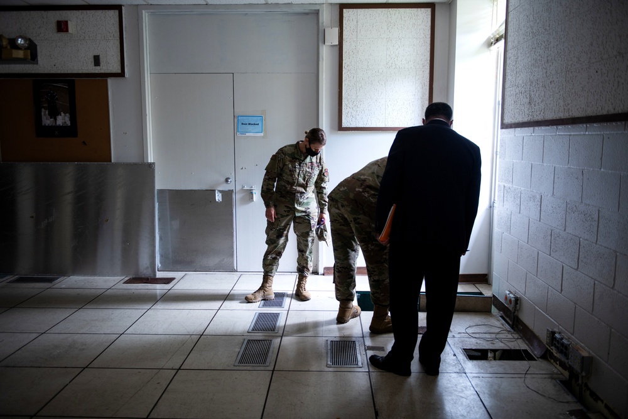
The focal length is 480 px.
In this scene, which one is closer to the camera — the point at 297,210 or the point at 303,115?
the point at 297,210

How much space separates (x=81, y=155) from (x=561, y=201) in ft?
14.1

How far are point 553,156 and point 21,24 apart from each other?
4.81m

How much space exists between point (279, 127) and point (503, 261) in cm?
241

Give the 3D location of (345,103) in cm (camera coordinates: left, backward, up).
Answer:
(-30, -459, 101)

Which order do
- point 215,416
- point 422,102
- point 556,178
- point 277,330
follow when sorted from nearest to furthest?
1. point 215,416
2. point 556,178
3. point 277,330
4. point 422,102

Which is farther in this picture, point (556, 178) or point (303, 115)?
point (303, 115)

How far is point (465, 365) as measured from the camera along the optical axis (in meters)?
2.83

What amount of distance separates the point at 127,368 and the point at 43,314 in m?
1.35

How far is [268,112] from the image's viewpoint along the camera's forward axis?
471cm

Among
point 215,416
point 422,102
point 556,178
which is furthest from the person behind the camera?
point 422,102

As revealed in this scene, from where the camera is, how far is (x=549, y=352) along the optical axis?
2.85 meters

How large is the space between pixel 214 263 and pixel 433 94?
2.72m

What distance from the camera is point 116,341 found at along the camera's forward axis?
3.18 metres

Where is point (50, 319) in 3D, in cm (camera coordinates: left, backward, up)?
(197, -359, -82)

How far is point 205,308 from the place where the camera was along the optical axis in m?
3.84

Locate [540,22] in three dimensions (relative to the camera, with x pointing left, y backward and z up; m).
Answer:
(-1.36, -2.89, 1.12)

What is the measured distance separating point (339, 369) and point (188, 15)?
360 cm

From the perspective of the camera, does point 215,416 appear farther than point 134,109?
No

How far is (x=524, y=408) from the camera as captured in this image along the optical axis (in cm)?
237

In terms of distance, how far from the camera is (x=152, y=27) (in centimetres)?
465

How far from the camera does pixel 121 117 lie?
15.5 ft

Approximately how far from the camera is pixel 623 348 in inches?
82.9
